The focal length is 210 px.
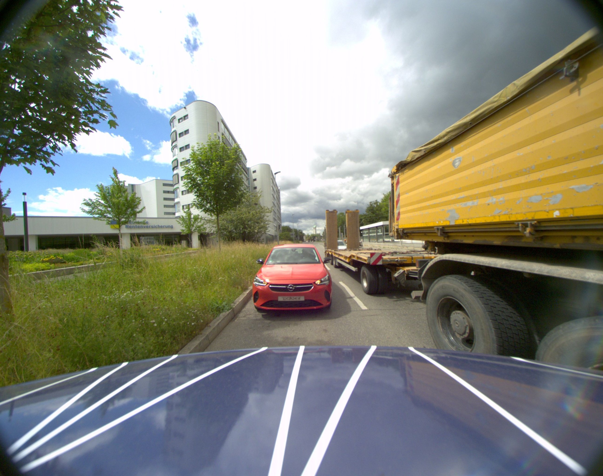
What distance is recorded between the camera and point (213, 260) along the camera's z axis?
24.7 ft

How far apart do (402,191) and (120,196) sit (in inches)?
791

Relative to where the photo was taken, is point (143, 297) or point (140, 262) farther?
point (140, 262)

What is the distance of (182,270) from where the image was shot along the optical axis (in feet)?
20.4

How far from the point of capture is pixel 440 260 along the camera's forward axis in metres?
2.74

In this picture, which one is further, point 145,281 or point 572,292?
point 145,281

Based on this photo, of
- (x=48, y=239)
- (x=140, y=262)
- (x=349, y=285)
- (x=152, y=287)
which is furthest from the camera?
(x=48, y=239)

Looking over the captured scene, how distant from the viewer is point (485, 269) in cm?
247

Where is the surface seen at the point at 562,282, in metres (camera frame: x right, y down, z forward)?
(2.04, 0.33, 1.67)

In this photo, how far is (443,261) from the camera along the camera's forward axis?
114 inches

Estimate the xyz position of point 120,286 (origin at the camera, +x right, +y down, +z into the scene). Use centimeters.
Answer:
(-452, 116, 526)

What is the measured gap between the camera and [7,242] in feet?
115

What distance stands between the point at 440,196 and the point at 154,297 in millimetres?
5718

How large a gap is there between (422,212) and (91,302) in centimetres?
632

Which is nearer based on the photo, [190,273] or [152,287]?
[152,287]

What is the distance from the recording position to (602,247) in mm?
1103

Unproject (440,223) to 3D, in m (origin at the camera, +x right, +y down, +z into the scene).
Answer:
(1.53, -0.19, 2.36)

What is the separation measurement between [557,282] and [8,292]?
937 centimetres

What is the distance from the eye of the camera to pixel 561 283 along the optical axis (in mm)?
1641

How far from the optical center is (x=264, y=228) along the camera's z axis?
851 inches

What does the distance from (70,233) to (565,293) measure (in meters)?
44.5

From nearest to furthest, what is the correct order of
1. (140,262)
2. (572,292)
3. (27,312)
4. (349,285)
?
(572,292) < (27,312) < (140,262) < (349,285)

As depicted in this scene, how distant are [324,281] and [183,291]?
387cm
